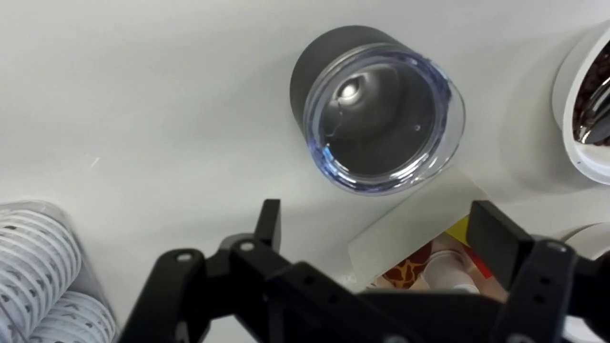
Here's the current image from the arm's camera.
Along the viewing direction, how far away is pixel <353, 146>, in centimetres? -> The camera is 21.4 cm from pixel <353, 146>.
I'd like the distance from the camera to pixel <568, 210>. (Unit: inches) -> 14.3 in or so.
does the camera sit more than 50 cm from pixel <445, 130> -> no
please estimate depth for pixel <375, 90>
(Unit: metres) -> Close to 0.271 m.
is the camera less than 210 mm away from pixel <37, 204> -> no
